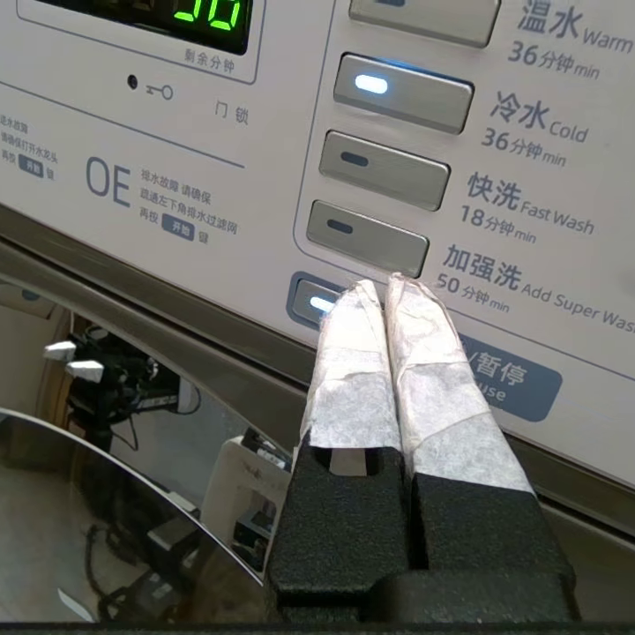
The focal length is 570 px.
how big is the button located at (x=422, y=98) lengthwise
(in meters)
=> about 0.029 meters
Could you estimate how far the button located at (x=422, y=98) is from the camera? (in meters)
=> about 0.116 meters
